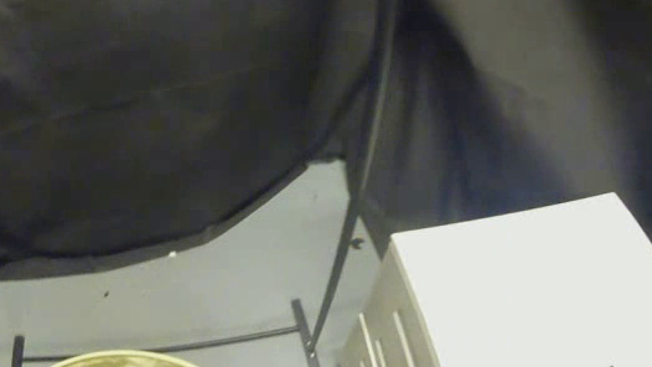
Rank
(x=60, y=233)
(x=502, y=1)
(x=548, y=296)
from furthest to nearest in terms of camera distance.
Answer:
(x=60, y=233), (x=502, y=1), (x=548, y=296)

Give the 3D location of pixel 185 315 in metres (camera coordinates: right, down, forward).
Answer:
(-0.383, 0.427, 1.014)

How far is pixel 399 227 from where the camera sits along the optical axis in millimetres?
1178

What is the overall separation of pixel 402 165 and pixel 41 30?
3.565 feet

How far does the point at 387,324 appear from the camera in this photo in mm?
543

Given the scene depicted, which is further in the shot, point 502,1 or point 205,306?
point 205,306

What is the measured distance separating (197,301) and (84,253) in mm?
530

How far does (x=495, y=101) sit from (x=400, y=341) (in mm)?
574

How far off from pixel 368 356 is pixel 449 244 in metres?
0.280

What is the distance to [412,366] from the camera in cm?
45.0

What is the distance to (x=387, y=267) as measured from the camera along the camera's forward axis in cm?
53.3

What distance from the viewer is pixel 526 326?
0.409m

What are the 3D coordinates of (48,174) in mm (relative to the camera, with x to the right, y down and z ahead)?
(-859, -47, 1029)

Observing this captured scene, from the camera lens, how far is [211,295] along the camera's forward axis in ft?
3.526

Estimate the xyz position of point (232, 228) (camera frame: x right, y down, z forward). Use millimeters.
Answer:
(-313, 173, 1305)

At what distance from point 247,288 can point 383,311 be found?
0.636 metres

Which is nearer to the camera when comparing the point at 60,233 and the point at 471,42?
the point at 471,42

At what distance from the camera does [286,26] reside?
42.46 inches

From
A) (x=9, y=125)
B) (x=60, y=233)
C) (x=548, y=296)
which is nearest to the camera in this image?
(x=548, y=296)

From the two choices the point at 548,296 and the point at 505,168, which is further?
the point at 505,168

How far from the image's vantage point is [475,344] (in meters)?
0.393

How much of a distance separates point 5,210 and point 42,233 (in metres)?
0.182

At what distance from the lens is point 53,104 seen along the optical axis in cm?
90.6
